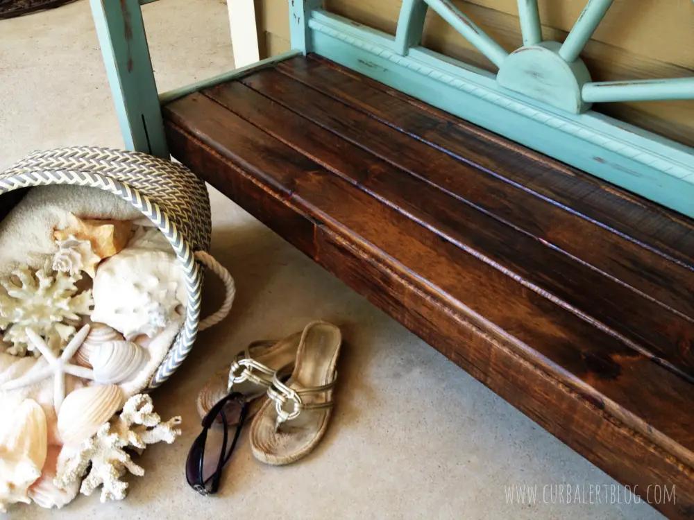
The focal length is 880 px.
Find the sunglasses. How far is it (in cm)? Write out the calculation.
Position in the image: (215, 444)
Opposite edges: (196, 490), (237, 393)
Size in the image = sqrt((237 - 196)^2 + (490 - 393)^2) = 105 px
Real size: about 15.0 cm
Depth = focal length * real size / size in the image = 880 * 15.0 / 105 = 125.7 cm
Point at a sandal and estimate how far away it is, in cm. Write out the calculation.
Position in the image: (303, 396)
Opposite edges: (270, 463), (332, 324)
Size in the image = sqrt((332 - 270)^2 + (463 - 324)^2) = 152 px
Real size: about 22.2 cm
Depth = focal length * real size / size in the image = 880 * 22.2 / 152 = 128.5 cm
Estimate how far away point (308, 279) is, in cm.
153.6
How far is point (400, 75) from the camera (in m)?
1.47
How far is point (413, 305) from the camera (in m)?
1.12
